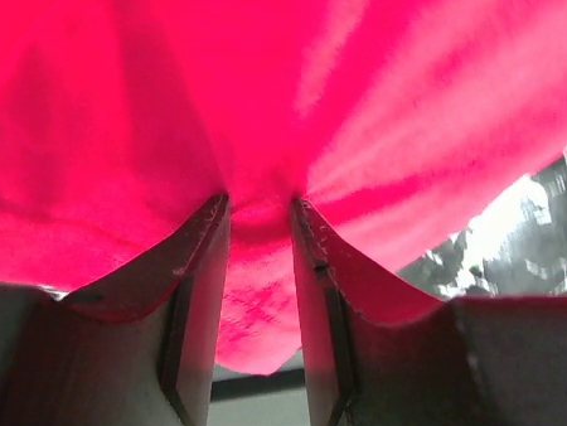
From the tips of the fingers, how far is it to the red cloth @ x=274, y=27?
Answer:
It's 5.8 centimeters.
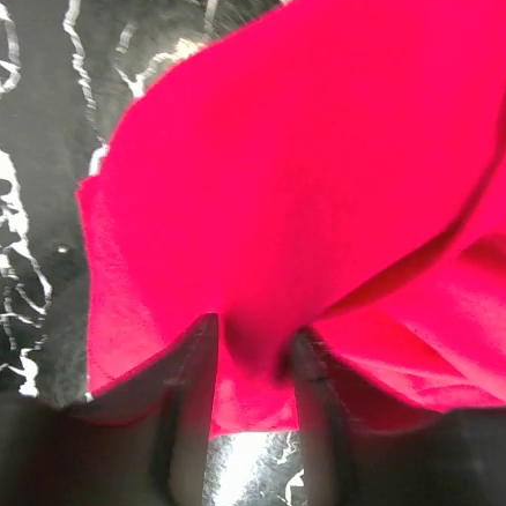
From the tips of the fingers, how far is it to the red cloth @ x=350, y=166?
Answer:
It's 6.1 centimeters.
